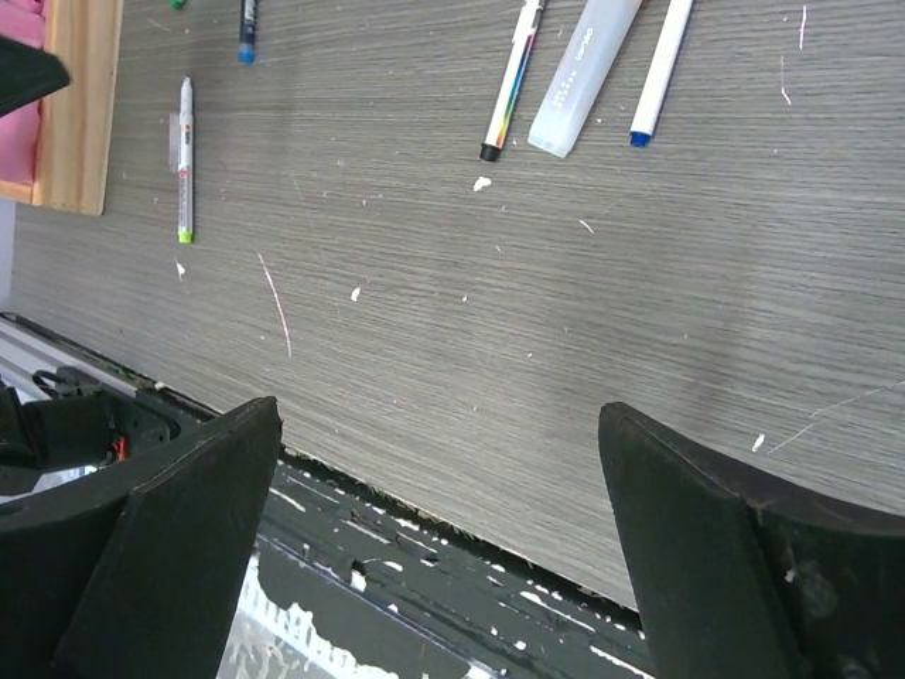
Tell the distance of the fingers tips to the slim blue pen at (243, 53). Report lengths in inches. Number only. 14.2
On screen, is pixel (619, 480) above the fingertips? no
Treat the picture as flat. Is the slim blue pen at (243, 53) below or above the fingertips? above
